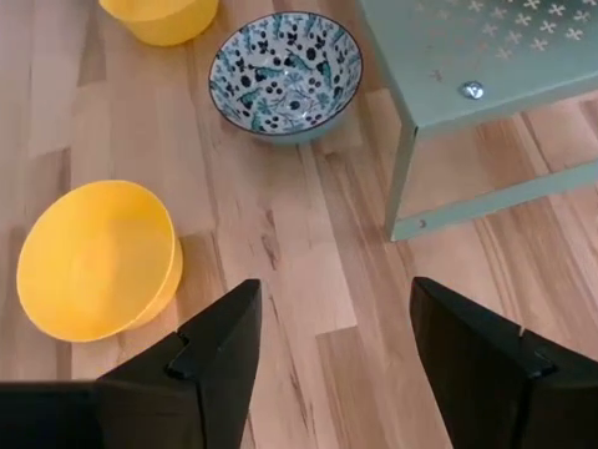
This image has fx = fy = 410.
How far is point 8,114 from where the picture was taken?
A. 0.84 metres B. 0.41 metres C. 1.73 metres
B
Depth to point 522,354, please.
A. 0.03 metres B. 0.12 metres C. 0.06 metres
C
please estimate depth for point 187,379
A. 0.06 metres B. 0.12 metres C. 0.23 metres D. 0.03 metres
A
Camera-to-point 71,211 range?
A. 0.47 metres B. 0.70 metres C. 0.32 metres
C
